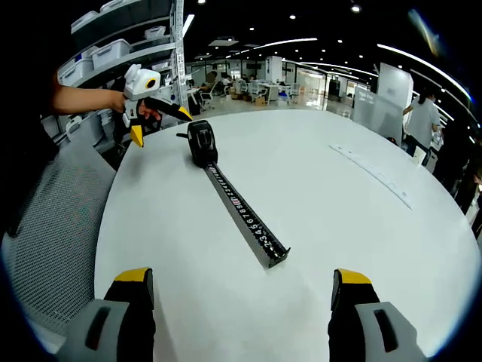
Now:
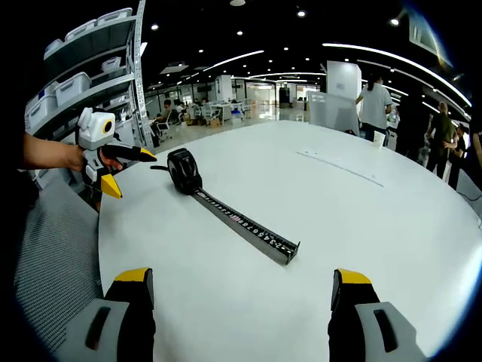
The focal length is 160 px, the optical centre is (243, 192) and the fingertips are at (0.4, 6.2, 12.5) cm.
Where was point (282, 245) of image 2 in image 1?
[272, 245]
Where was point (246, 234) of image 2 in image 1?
[240, 222]
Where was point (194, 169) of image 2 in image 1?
[211, 143]
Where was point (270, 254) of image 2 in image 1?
[257, 252]
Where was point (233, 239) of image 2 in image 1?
[227, 224]
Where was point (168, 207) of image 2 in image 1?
[178, 175]
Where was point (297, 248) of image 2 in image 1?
[286, 253]
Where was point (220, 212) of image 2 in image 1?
[223, 191]
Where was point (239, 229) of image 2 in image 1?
[236, 215]
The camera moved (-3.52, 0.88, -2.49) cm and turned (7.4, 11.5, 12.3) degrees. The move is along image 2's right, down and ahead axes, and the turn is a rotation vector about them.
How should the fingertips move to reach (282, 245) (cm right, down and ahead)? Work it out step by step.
Match in image 1: (272, 245)
Lens distortion: small
Corrected for the turn = (272, 245) rotated by (-7.4, -11.5, -12.3) degrees = (254, 263)
Disparity in x = 254 - 282 = -28 px
Pixels from centre = 254 - 243 = 11 px
Depth = (focal length · move right - pixels from centre · move ahead) / disparity = (160 · (-3.52) - 11 · (-2.49)) / (-28) = (-563.2 - (-27.39)) / (-28) = -535.81 / (-28) = 19.1 cm
Right of the camera ≈ 5.0 cm
Down from the camera ≈ 6.7 cm
Offset = (right, down, depth) - fingertips = (5.0, 6.7, 19.1) - (0.4, 6.2, 12.5) = (4.6, 0.5, 6.6) cm
Between the fingers? no
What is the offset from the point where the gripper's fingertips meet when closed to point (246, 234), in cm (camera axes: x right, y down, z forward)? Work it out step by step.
Match in image 1: (240, 222)
Lens distortion: small
Corrected for the turn = (240, 222) rotated by (-7.4, -11.5, -12.3) degrees = (216, 248)
Disparity in x = 216 - 246 = -30 px
Pixels from centre = 216 - 243 = -27 px
Depth = (focal length · move right - pixels from centre · move ahead) / disparity = (160 · (-3.52) - (-27) · (-2.49)) / (-30) = (-563.2 - 67.23) / (-30) = -630.43 / (-30) = 21.0 cm
Right of the camera = (x - centre x) · depth / focal length = (246 - 243) · 21.0 / 160 = 0.4 cm
Down from the camera = (y - centre y) · depth / focal length = (234 - 192) · 21.0 / 160 = 5.5 cm
Offset = (right, down, depth) - fingertips = (0.4, 5.5, 21.0) - (0.4, 6.2, 12.5) = (0.0, -0.7, 8.5) cm
Between the fingers? no
